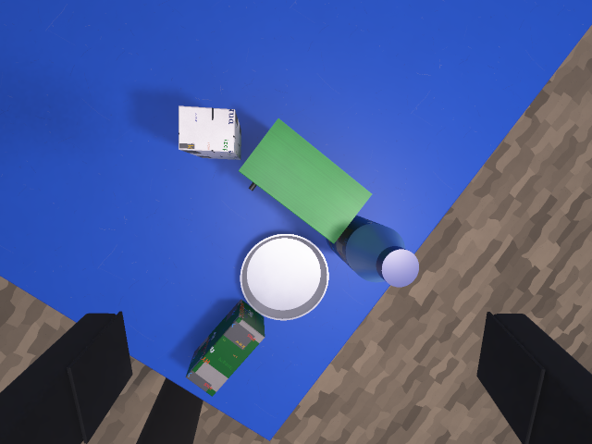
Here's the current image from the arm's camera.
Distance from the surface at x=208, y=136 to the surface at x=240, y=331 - 20.9 centimetres
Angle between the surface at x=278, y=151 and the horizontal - 0°
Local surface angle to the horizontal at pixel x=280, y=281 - 0°
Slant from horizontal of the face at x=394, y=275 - 0°
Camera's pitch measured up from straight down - 10°
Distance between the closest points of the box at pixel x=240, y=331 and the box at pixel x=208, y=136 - 16.7 centimetres
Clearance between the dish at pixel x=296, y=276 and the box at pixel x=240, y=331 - 0.4 centimetres
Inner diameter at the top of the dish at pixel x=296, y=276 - 10.1 centimetres
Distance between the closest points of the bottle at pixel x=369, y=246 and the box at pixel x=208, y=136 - 12.9 centimetres
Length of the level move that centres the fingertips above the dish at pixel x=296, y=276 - 8.3 centimetres
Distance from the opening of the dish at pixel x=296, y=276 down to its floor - 1.4 centimetres
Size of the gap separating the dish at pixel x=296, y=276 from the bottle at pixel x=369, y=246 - 1.2 centimetres
